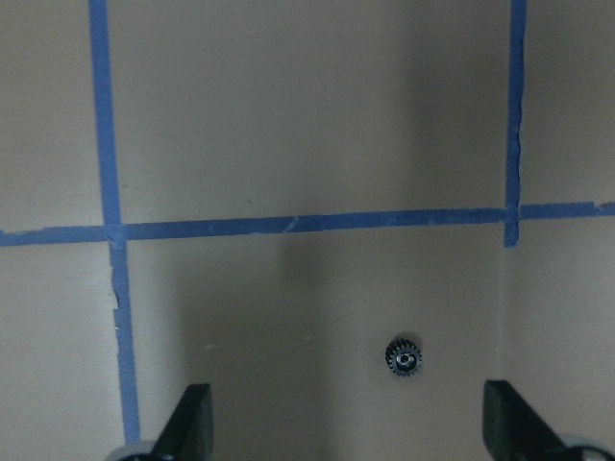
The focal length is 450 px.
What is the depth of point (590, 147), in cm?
28.0
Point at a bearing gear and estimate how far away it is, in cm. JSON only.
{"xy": [405, 359], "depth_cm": 28.5}
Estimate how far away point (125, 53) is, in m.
0.251
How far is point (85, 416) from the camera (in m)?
0.276
